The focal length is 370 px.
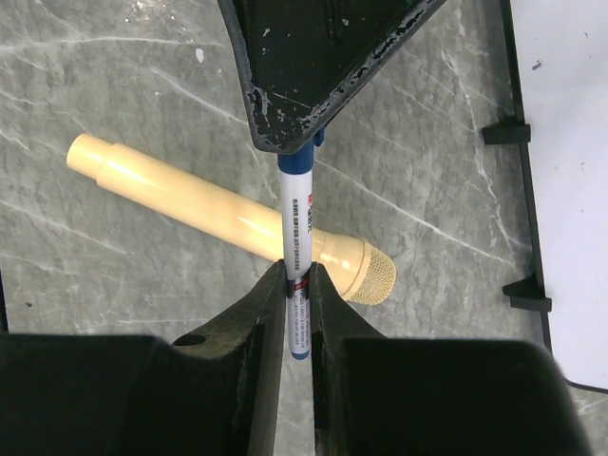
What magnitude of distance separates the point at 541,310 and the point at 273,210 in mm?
245

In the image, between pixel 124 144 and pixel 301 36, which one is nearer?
pixel 301 36

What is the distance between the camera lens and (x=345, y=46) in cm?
7.6

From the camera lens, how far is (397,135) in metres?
0.281

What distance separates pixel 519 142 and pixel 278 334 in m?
0.238

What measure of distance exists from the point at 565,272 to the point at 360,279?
0.583 feet

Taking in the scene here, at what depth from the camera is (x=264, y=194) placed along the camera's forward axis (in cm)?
28.0

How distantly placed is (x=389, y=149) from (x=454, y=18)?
0.100 metres

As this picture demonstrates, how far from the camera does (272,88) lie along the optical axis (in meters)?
0.087

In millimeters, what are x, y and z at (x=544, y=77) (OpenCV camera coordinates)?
(155, -99, 245)

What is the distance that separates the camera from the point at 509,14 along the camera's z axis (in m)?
0.239

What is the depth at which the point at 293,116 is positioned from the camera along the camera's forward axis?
0.297 feet

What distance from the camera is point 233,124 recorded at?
0.260m

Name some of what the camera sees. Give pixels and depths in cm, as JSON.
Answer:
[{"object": "cream microphone", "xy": [218, 214], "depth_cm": 24.8}]

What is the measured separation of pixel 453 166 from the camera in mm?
296

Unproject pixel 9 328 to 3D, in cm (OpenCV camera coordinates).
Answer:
(-23.2, 7.9, 28.4)

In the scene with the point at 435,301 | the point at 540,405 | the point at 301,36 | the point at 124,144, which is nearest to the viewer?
the point at 540,405

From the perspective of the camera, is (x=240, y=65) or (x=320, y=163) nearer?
(x=240, y=65)
